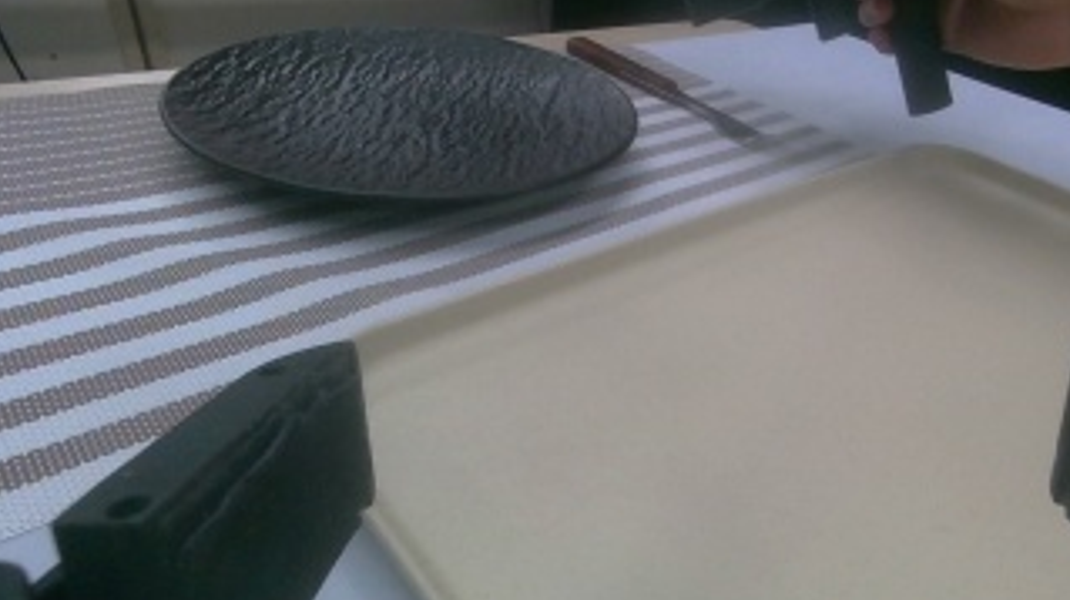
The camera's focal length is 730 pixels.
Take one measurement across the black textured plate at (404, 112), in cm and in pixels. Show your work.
Physical span: about 20.2 cm
Opposite edges: (162, 103), (634, 124)
Span in pixels = sqrt((634 - 162)^2 + (124 - 103)^2) = 472 px
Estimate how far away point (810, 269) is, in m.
0.300
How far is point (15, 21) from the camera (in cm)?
113.0
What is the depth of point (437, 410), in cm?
20.7
